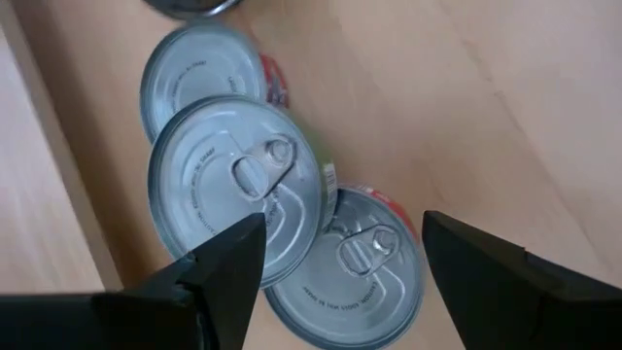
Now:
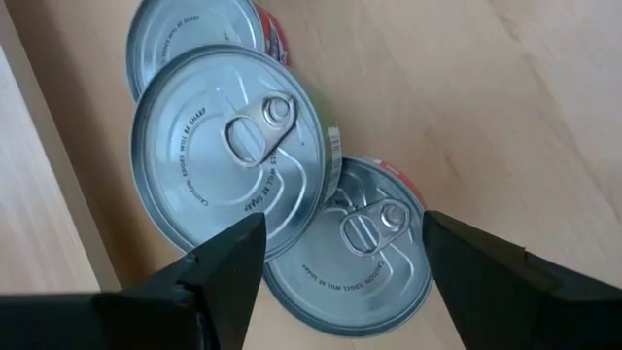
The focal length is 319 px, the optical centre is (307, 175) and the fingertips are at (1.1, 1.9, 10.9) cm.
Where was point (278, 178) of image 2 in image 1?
[280, 210]
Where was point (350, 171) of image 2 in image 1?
[344, 200]
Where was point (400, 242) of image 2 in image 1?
[392, 264]
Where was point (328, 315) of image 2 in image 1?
[329, 333]
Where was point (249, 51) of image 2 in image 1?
[253, 101]
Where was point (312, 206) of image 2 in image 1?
[311, 235]
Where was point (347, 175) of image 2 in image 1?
[342, 204]
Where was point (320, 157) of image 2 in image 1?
[317, 192]
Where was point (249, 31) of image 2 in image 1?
[252, 76]
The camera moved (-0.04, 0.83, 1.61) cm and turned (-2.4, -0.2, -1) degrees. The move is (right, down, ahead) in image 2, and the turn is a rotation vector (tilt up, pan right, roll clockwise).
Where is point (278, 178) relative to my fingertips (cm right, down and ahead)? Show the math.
Match in image 1: (280, 210)
Lens distortion: small
With the camera's turn undone = (280, 210) rotated by (2.4, 0.2, 1) degrees = (281, 196)
Shift in y = 196 − 178 = 18 px
Pixels from centre = 196 − 175 = 21 px
Depth = (focal length × move down − pixels from centre × move ahead) ÷ shift = (319 × 0.83 − 21 × 1.61) ÷ 18 = (264.77 − 33.81) ÷ 18 = 230.96 ÷ 18 = 12.8 cm
Right of the camera = (x − centre x) × depth ÷ focal length = (278 − 307) × 12.8 ÷ 319 = -1.2 cm
Down from the camera = (y − centre y) × depth ÷ focal length = (178 − 175) × 12.8 ÷ 319 = 0.1 cm
From the fingertips = (right, down, depth) − fingertips = (-1.2, 0.1, 12.8) − (1.1, 1.9, 10.9) = (-2.3, -1.8, 1.9) cm
Would the fingertips close on that exact spot? no
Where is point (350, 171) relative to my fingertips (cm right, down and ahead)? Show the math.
Match in image 1: (344, 200)
Lens distortion: small
With the camera's turn undone = (344, 200) rotated by (2.4, 0.2, 1) degrees = (345, 187)
Shift in y = 187 − 171 = 16 px
Pixels from centre = 187 − 175 = 12 px
Depth = (focal length × move down − pixels from centre × move ahead) ÷ shift = (319 × 0.83 − 12 × 1.61) ÷ 16 = (264.77 − 19.32) ÷ 16 = 245.45 ÷ 16 = 15.3 cm
Right of the camera = (x − centre x) × depth ÷ focal length = (350 − 307) × 15.3 ÷ 319 = 2.1 cm
Down from the camera = (y − centre y) × depth ÷ focal length = (171 − 175) × 15.3 ÷ 319 = -0.2 cm
From the fingertips = (right, down, depth) − fingertips = (2.1, -0.2, 15.3) − (1.1, 1.9, 10.9) = (1.0, -2.1, 4.4) cm
Would the fingertips close on that exact spot? no
